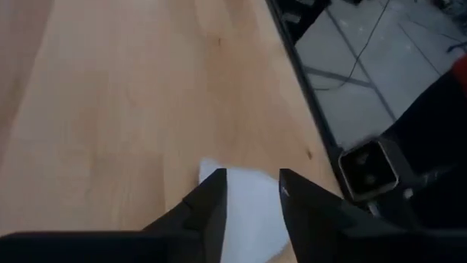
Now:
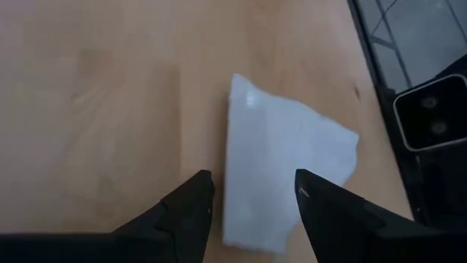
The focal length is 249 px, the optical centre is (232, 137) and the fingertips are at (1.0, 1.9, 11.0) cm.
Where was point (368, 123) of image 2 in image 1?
[320, 177]
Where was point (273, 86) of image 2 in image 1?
[237, 159]
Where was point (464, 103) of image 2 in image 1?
[382, 161]
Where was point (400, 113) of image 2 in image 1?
[344, 168]
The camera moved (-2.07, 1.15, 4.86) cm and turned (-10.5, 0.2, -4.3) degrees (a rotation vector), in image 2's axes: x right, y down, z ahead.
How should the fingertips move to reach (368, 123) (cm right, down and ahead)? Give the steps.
Same point in image 1: (320, 177)
Lens distortion: small
With the camera's turn undone = (320, 177) rotated by (10.5, -0.2, 4.3) degrees = (316, 137)
Disparity in x = 316 - 368 = -52 px
Pixels from centre = 316 - 232 = 84 px
Depth = (focal length * move right - pixels from centre * move ahead) / disparity = (249 * (-2.07) - 84 * 4.86) / (-52) = (-515.43 - 408.24) / (-52) = -923.67 / (-52) = 17.8 cm
Right of the camera = (x - centre x) * depth / focal length = (368 - 232) * 17.8 / 249 = 9.7 cm
Down from the camera = (y - centre y) * depth / focal length = (123 - 137) * 17.8 / 249 = -1.0 cm
From the fingertips = (right, down, depth) - fingertips = (9.7, -1.0, 17.8) - (1.0, 1.9, 11.0) = (8.7, -2.9, 6.8) cm
Between the fingers? no
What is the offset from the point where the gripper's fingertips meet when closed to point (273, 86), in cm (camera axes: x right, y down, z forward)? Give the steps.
Same point in image 1: (237, 159)
Lens distortion: small
With the camera's turn undone = (237, 159) rotated by (10.5, -0.2, 4.3) degrees = (236, 114)
Disparity in x = 236 - 273 = -37 px
Pixels from centre = 236 - 232 = 4 px
Depth = (focal length * move right - pixels from centre * move ahead) / disparity = (249 * (-2.07) - 4 * 4.86) / (-37) = (-515.43 - 19.44) / (-37) = -534.87 / (-37) = 14.5 cm
Right of the camera = (x - centre x) * depth / focal length = (273 - 232) * 14.5 / 249 = 2.4 cm
Down from the camera = (y - centre y) * depth / focal length = (86 - 137) * 14.5 / 249 = -3.0 cm
From the fingertips = (right, down, depth) - fingertips = (2.4, -3.0, 14.5) - (1.0, 1.9, 11.0) = (1.4, -4.9, 3.5) cm
Between the fingers? no
